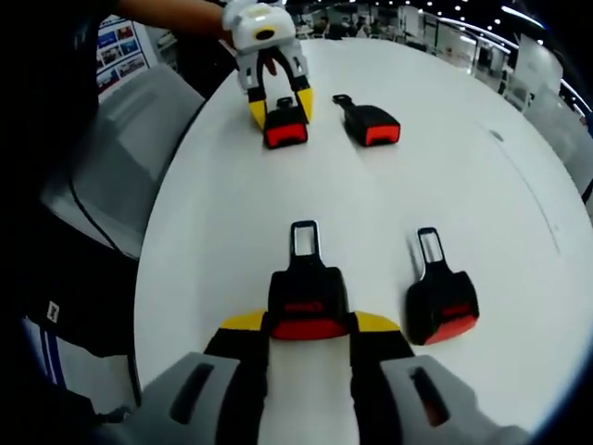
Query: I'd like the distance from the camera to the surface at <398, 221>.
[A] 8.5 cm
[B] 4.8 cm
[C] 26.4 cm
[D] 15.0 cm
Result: [D] 15.0 cm
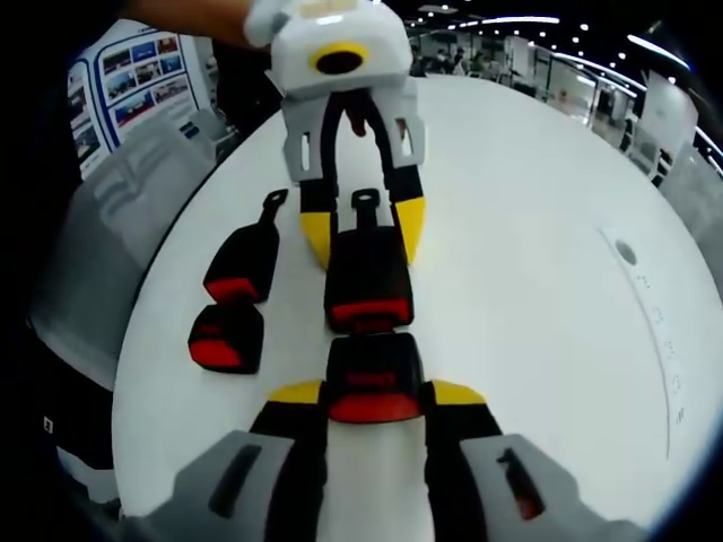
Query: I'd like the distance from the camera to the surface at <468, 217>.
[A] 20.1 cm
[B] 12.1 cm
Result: [A] 20.1 cm
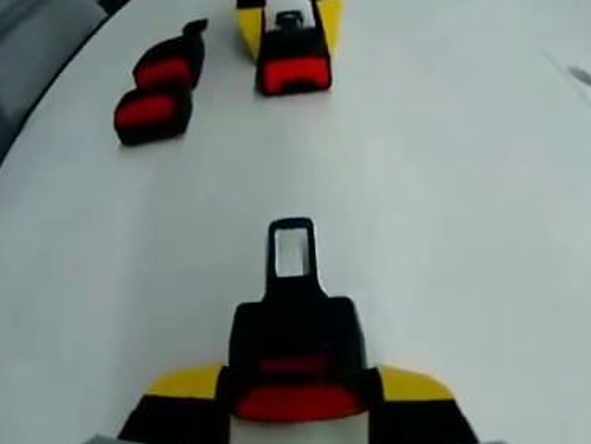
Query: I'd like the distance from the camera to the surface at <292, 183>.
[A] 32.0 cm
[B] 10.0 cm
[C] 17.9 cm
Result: [C] 17.9 cm
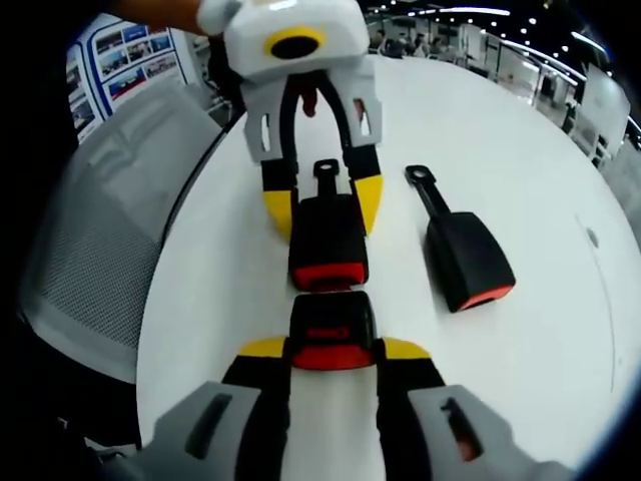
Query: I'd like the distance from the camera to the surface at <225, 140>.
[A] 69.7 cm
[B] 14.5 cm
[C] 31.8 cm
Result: [C] 31.8 cm
